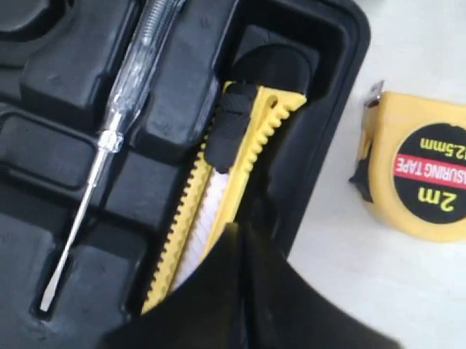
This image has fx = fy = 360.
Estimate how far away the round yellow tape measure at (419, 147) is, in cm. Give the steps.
Actual size ~ 5.4 cm
Edges: (403, 231), (429, 100)
Apparent size = sqrt((429 - 403)**2 + (231 - 100)**2) = 134 px
Distance = focal length * actual size / apparent size = 360 * 5.4 / 134 = 14.5 cm
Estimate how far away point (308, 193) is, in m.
0.14
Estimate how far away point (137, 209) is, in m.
0.15
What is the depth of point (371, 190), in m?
0.15
